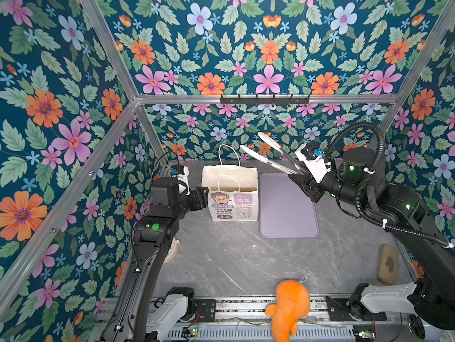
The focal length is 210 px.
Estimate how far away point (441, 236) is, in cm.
38.6
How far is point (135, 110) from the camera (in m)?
0.943
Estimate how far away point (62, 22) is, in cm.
62.1
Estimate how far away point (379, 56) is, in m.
0.822
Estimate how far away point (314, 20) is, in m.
0.727
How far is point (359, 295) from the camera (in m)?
0.654
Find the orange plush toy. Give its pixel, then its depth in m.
(293, 302), 0.695 m
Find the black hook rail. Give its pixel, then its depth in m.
(238, 100), 0.934 m
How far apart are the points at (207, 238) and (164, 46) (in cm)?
79.6
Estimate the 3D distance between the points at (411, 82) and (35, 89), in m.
1.284
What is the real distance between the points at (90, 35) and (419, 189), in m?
1.374
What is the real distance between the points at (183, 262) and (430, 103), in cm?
116.9
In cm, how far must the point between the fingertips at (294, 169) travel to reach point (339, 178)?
14.3
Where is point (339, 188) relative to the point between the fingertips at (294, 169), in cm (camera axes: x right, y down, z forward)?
7.5, 4.8, -12.5
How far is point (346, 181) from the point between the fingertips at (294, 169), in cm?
17.8
